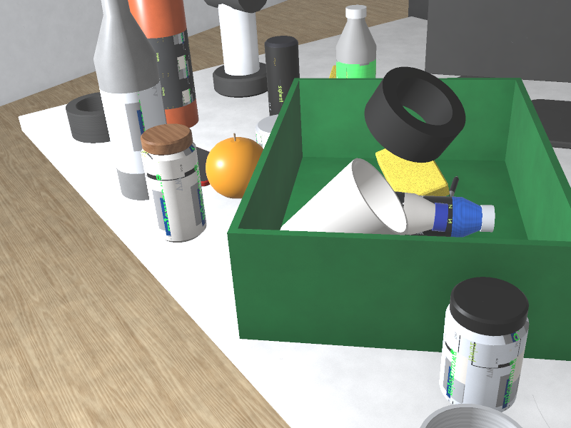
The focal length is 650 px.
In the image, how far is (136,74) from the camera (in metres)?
0.78

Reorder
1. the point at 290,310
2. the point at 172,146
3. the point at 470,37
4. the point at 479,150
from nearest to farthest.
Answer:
the point at 290,310
the point at 172,146
the point at 479,150
the point at 470,37

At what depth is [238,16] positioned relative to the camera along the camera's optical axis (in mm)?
1124

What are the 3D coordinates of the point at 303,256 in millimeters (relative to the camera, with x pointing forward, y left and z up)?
(556, -16, -37)

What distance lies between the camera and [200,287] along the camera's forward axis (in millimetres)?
690

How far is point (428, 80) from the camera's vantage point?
0.80m

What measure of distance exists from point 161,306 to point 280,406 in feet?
4.90

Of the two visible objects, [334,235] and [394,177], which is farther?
[394,177]

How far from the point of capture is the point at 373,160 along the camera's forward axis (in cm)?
92.1

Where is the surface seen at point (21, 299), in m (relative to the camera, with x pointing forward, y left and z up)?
(2.072, 0.849, -0.274)

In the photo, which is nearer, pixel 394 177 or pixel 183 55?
pixel 394 177

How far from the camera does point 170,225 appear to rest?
2.462 ft

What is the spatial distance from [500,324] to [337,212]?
170 mm

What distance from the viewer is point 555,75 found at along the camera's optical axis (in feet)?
3.15

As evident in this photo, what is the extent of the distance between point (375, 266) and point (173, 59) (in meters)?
0.59

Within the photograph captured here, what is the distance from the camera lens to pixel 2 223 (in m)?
2.50

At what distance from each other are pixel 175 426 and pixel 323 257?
3.886 ft
